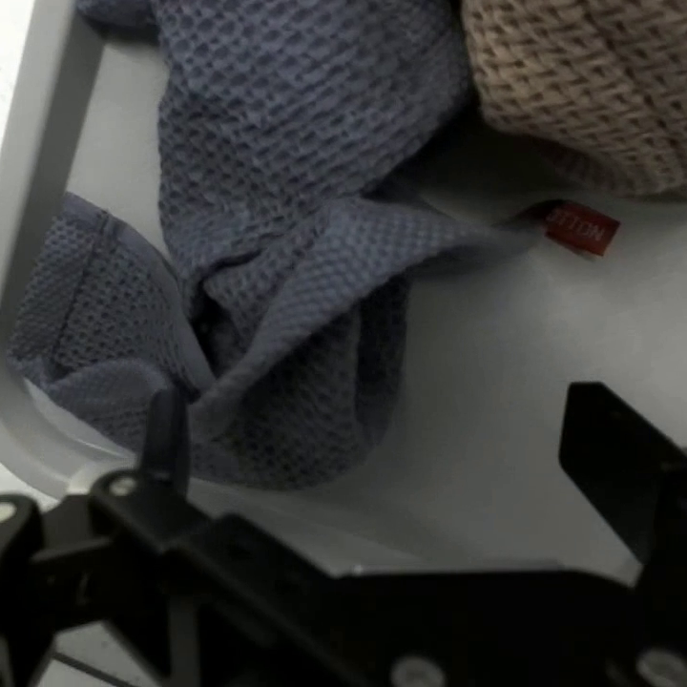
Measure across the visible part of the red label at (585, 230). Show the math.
Real span ≈ 2.3 cm
Edge pixels: (549, 213), (609, 241)
Span in pixels = √((609 − 549)² + (241 − 213)²) = 66 px
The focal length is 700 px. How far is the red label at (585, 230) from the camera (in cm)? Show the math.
Depth = focal length × real span / span in pixels = 700 × 2.3 / 66 = 24.4 cm
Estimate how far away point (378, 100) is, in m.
0.176
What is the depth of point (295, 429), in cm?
19.3
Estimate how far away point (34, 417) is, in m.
0.279
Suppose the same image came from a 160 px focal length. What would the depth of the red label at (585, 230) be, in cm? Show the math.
Depth = focal length × real span / span in pixels = 160 × 2.3 / 66 = 5.6 cm
